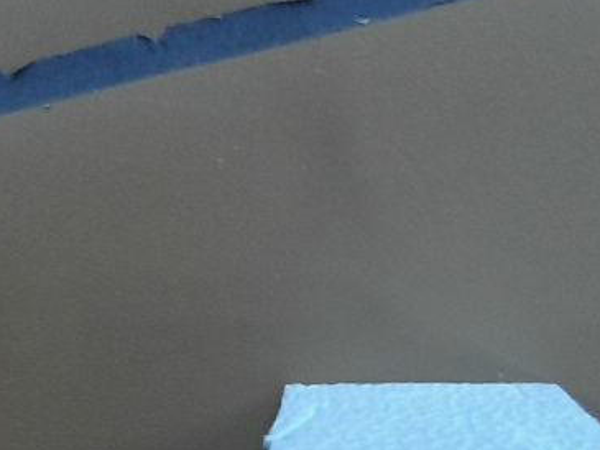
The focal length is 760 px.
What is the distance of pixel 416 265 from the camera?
0.166 m

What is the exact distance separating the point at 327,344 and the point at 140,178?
0.179ft

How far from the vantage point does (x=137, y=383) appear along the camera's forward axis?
0.170 metres

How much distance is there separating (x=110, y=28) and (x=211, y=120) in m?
0.029

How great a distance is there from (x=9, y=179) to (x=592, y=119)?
0.128 m

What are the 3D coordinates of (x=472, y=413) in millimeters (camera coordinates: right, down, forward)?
(32, 35, 142)

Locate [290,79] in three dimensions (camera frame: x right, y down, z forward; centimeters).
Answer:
(-0.2, -3.2, 16.6)

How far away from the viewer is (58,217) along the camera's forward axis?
6.70 inches

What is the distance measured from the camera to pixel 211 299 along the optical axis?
0.554 ft

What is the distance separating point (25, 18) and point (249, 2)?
1.91 inches

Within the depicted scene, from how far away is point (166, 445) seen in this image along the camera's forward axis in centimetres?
17.1

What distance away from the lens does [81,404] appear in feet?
0.562

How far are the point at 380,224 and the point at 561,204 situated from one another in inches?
1.57

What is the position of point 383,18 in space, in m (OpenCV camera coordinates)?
(0.018, -0.045, 0.165)

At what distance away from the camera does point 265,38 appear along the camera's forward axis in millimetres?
166

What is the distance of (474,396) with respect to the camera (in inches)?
6.09

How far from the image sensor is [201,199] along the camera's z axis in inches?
6.62

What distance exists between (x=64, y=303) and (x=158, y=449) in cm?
3.8
